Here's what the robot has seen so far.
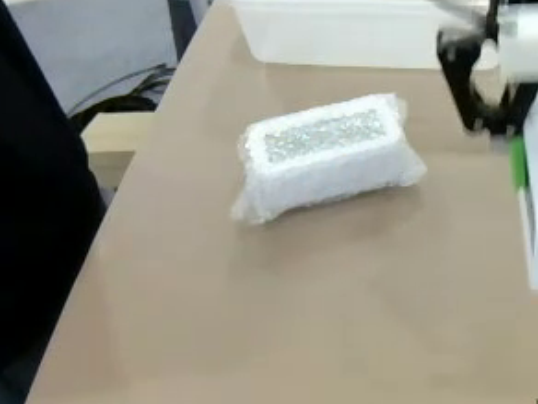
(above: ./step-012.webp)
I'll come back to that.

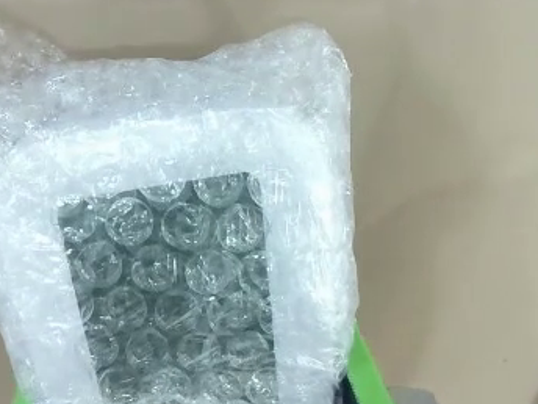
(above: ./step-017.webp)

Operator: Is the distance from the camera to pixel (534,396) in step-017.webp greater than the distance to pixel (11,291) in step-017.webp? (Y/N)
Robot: Y
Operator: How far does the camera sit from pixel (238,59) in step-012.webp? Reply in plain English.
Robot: The camera sees pixel (238,59) in step-012.webp at a depth of 80.4 cm.
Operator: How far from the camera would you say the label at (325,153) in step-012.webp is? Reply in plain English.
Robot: Looking through the camera, the label at (325,153) in step-012.webp is about 59.0 cm away.
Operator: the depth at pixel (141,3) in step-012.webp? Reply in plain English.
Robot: Pixel (141,3) in step-012.webp has a depth from the camera of 277.6 cm.
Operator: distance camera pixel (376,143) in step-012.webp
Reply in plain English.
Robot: From where the picture was taken, pixel (376,143) in step-012.webp is about 59.0 cm away.
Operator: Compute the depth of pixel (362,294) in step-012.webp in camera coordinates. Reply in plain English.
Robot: The depth of pixel (362,294) in step-012.webp is 55.0 cm.
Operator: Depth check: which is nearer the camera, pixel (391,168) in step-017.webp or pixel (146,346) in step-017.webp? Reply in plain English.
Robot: Pixel (391,168) in step-017.webp and pixel (146,346) in step-017.webp differ in depth, and the closer of them is pixel (146,346) in step-017.webp.
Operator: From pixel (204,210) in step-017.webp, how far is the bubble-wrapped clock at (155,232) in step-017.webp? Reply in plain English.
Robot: The distance separating pixel (204,210) in step-017.webp and the bubble-wrapped clock at (155,232) in step-017.webp is roughly 1.0 cm.
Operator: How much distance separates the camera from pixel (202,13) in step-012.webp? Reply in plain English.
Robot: Relative to the camera, pixel (202,13) in step-012.webp sits at a depth of 138.8 cm.
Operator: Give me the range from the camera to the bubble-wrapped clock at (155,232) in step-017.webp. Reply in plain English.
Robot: The picture puts the bubble-wrapped clock at (155,232) in step-017.webp at a depth of 10.3 cm.
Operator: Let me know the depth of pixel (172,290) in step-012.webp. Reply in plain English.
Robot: Pixel (172,290) in step-012.webp sits 58.8 cm from the camera.
